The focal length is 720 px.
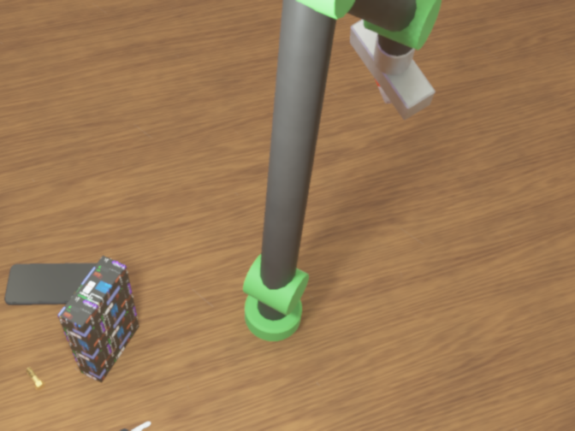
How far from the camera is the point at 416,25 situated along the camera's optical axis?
2.705 ft

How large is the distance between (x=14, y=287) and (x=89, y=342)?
24.2cm

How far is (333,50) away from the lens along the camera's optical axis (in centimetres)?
147.3

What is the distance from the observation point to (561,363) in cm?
109.1

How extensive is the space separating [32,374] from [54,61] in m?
0.662

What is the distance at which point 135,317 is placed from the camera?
3.434 feet

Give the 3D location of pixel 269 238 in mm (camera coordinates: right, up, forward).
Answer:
(-22, -29, 899)

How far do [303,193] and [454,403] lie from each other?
1.409ft

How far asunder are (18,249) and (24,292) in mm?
88

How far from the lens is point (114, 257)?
3.761 ft

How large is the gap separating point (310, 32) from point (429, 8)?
0.245 m

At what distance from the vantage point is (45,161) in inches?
49.33

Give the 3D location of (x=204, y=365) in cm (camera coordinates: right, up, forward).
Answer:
(-12.2, -22.0, 104.9)

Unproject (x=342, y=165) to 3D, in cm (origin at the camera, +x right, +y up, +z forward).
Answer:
(10.0, 9.0, 129.3)

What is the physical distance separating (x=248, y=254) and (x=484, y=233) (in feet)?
1.331

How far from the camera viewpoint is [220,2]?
1.541 metres

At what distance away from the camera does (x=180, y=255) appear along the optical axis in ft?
3.798

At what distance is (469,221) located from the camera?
1.237 meters
